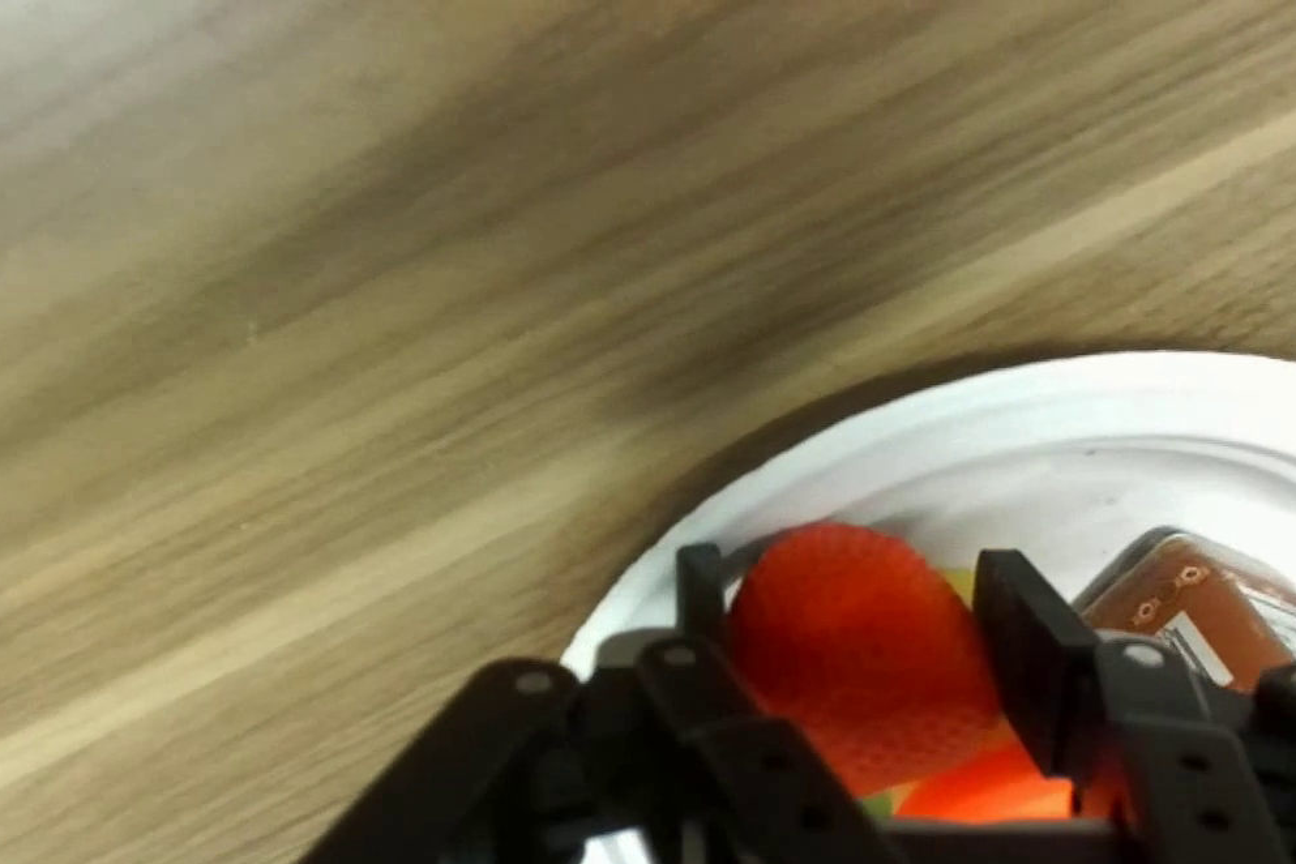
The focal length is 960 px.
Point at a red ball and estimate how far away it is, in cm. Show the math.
Position in the image: (864, 666)
Edge pixels: (760, 554), (975, 758)
Apparent size = √((975 − 760)² + (758 − 554)²) = 296 px
True size ≈ 4.9 cm
Depth = focal length × true size / apparent size = 960 × 4.9 / 296 = 15.9 cm
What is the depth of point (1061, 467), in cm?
18.8
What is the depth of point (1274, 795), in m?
0.12
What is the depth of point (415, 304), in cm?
15.8
